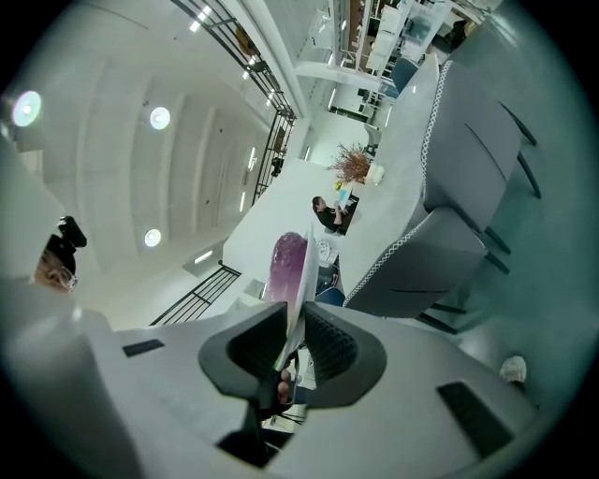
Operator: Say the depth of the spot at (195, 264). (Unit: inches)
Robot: 216.5in
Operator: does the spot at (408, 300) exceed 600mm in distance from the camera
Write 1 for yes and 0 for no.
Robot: 0
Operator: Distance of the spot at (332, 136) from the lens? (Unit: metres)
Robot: 5.153m
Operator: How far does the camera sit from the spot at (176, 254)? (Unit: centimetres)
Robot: 467.3cm
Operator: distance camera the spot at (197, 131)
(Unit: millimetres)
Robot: 3994mm
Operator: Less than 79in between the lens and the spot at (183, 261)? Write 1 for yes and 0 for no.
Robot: 0
